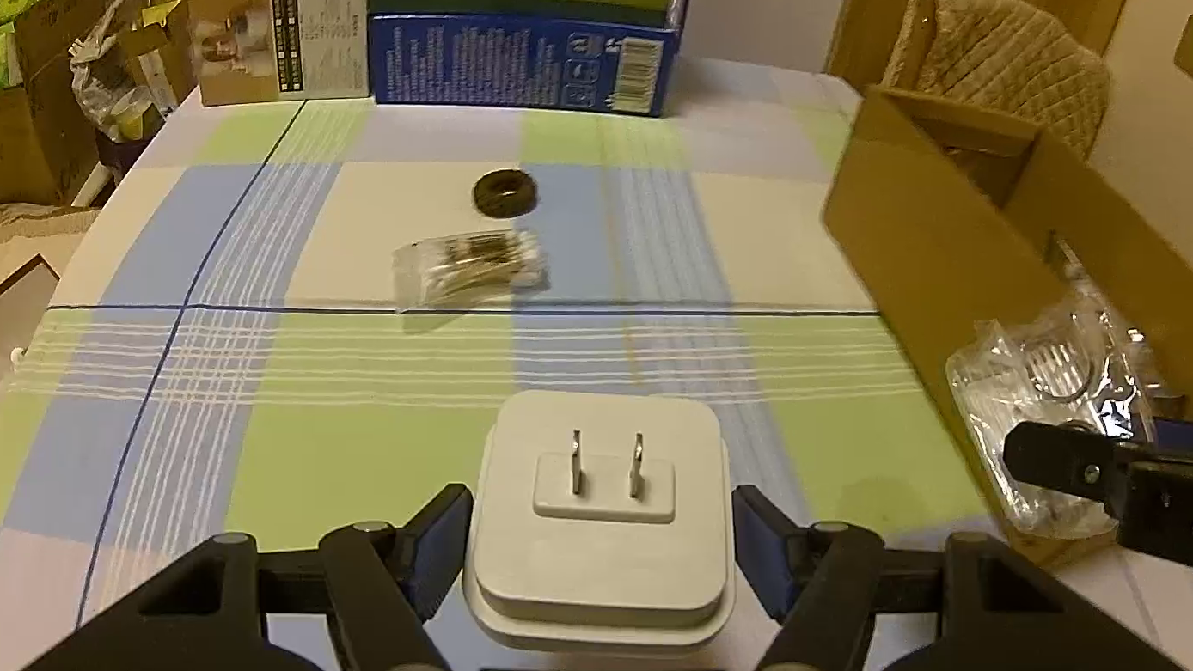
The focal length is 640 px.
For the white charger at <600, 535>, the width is 5.3 centimetres.
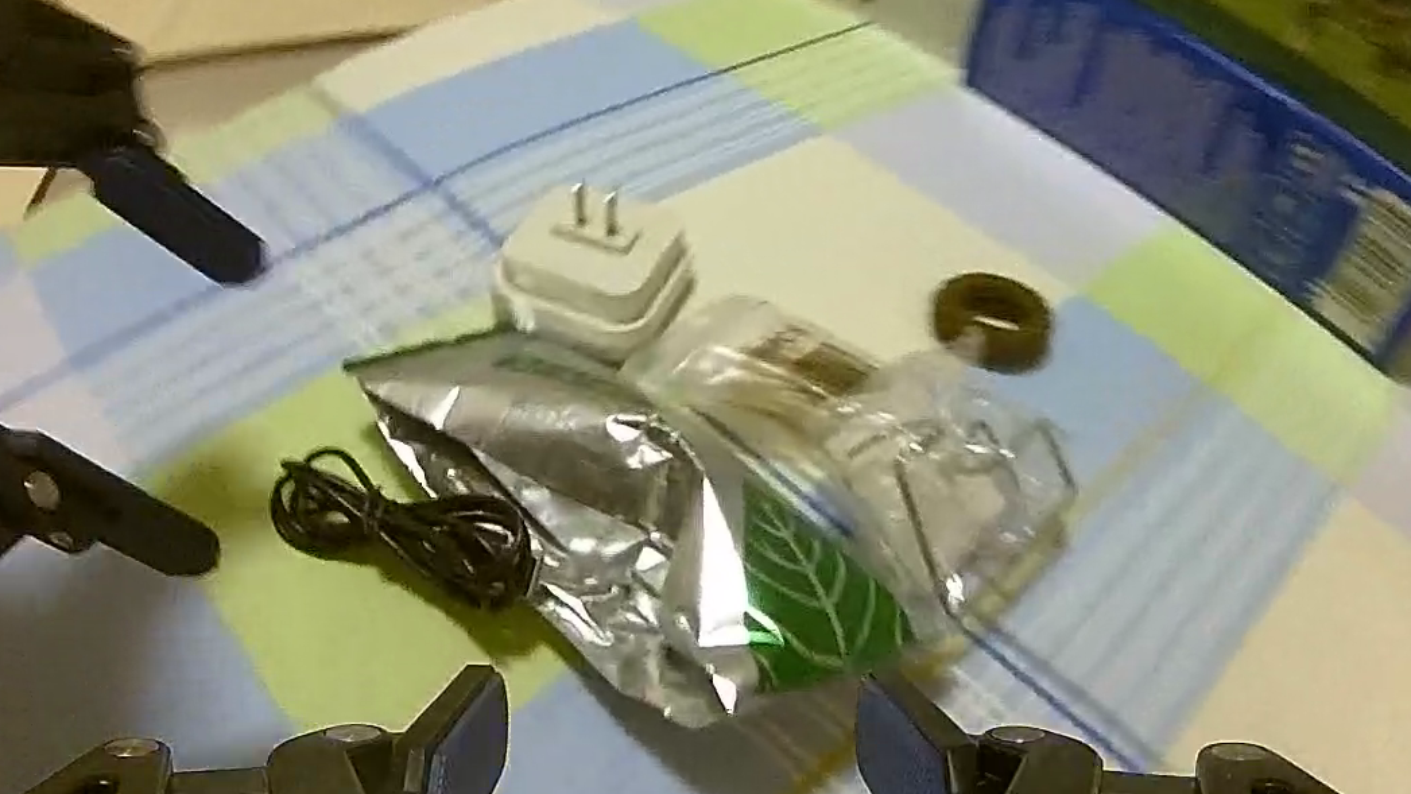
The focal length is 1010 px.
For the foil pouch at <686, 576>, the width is 6.8 centimetres.
